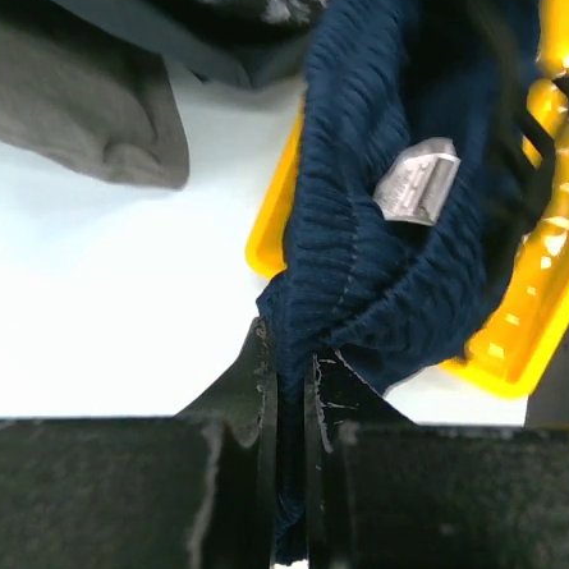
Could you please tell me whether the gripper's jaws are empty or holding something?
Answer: Holding something
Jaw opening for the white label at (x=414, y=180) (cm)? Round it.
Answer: 2 cm.
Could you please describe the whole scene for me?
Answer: A dark gripper at the bottom of the view is pinching a piece of navy blue ribbed fabric with a small white tag on it. Behind the fabric is a bright yellow plastic object on a white surface. Some grey and dark material, which looks like cloth, is at the upper left.
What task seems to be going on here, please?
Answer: Picking up or moving a fabric item
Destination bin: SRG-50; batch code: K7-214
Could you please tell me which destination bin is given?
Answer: SRG-50
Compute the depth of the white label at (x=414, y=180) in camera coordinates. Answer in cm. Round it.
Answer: 14 cm.
